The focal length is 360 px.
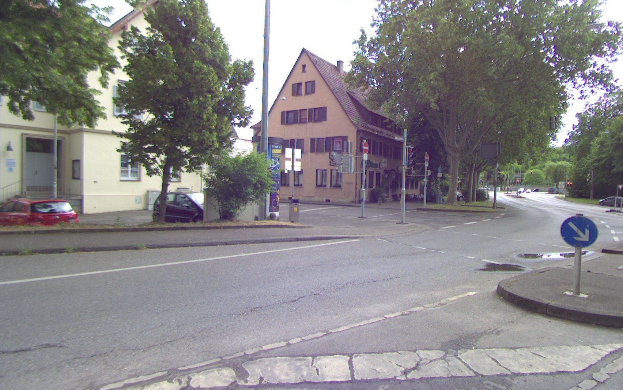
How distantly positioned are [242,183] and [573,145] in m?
82.3

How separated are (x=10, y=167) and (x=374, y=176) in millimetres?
27949

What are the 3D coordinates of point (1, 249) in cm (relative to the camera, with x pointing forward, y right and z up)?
(714, -606, -102)

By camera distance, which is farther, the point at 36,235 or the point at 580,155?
the point at 580,155

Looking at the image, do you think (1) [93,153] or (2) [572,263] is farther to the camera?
(1) [93,153]

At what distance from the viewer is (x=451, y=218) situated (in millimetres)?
18293

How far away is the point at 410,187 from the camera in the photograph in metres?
45.1

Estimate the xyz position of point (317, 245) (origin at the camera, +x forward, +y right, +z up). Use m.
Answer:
(9.16, 0.14, -1.23)

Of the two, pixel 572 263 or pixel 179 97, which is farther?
pixel 179 97

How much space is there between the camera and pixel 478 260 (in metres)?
7.75

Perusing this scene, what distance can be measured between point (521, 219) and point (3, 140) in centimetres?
2780

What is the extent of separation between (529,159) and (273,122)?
39269mm

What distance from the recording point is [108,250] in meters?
7.61

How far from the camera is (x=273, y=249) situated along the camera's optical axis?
8515 mm

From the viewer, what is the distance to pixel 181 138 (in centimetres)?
1124

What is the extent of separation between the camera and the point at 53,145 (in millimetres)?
22236

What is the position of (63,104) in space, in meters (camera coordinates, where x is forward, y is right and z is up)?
(12.64, -8.63, 3.04)

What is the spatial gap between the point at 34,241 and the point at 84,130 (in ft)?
50.0

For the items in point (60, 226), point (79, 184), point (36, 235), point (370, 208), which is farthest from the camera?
point (370, 208)

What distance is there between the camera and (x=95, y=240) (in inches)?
321

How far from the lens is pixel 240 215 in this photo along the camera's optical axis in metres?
14.2

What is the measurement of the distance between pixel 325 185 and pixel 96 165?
745 inches

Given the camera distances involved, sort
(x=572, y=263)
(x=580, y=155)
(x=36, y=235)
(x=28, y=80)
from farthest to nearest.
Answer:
(x=580, y=155), (x=28, y=80), (x=36, y=235), (x=572, y=263)
